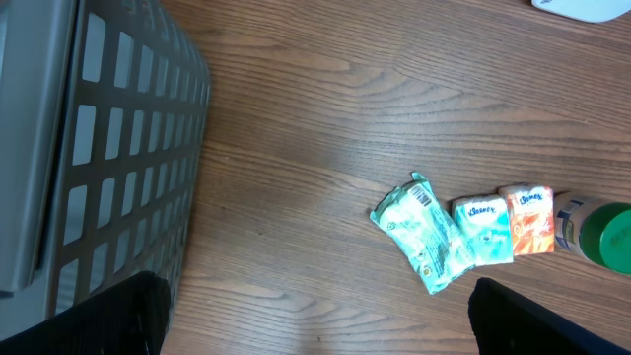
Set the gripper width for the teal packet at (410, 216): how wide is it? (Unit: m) 0.064 meters
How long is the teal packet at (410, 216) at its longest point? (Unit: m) 0.117 meters
